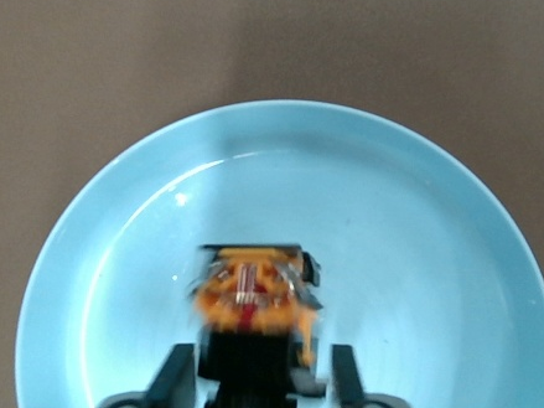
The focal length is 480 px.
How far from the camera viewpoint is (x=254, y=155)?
0.564ft

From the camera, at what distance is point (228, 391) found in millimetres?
145

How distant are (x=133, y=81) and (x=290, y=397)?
0.126 metres

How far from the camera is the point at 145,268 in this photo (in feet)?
0.581

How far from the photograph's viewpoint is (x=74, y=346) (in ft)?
0.585

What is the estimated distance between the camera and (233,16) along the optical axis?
0.180 m

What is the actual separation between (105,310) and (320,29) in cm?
13.1

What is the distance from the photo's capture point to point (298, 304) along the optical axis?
148 mm

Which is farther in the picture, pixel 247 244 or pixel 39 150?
pixel 39 150

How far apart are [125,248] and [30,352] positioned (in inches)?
1.95

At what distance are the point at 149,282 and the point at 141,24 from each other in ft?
0.316

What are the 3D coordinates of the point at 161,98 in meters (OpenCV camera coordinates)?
(-0.041, -0.040, 0.182)

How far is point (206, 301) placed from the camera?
0.500 ft

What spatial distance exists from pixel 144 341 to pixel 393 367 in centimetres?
9.3

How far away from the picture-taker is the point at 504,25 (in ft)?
0.571

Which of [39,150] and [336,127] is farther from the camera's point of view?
[39,150]

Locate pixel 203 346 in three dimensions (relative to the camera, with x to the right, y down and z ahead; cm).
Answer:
(-2.1, 4.4, 14.9)

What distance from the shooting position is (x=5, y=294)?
0.622 ft

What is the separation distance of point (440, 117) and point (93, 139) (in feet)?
0.430

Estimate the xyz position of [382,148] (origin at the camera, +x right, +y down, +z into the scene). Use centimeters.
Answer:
(3.8, -1.9, 16.6)
